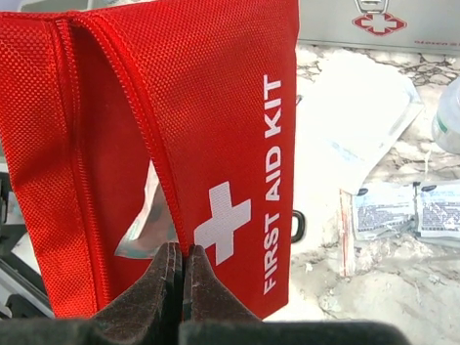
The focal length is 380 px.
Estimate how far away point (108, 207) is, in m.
0.16
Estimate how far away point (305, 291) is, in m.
0.36
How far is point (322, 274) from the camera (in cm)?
35.3
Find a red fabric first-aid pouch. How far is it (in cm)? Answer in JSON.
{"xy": [207, 113], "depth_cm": 13.1}
